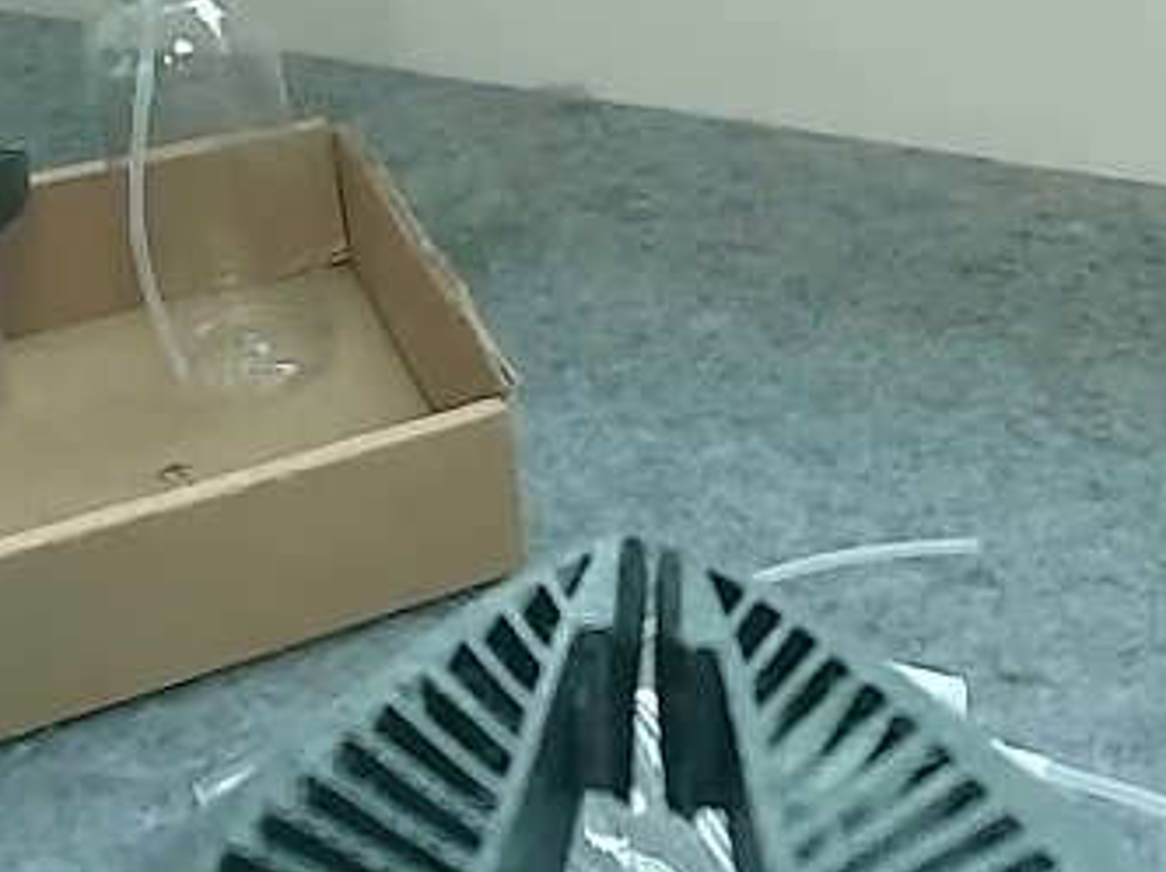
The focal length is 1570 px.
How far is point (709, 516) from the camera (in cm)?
33.3
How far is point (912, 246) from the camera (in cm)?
43.2
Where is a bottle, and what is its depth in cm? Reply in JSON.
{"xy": [176, 71], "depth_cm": 33.7}
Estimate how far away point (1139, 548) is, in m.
0.323
